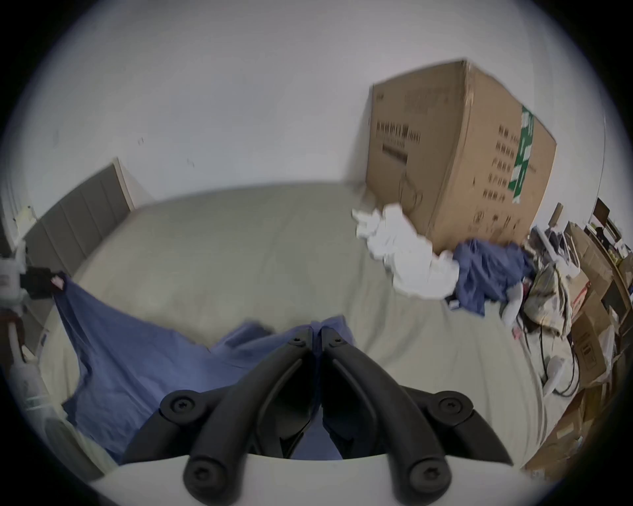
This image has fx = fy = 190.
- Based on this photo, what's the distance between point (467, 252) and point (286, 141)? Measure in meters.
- Roughly 0.843m
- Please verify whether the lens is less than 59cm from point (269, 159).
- No
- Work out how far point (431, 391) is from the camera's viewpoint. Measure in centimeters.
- Roughly 20.6cm
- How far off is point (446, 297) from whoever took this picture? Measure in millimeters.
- Roughly 344mm
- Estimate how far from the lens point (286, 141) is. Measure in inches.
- Roughly 30.7in
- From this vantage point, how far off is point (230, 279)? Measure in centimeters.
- Roughly 39.1cm
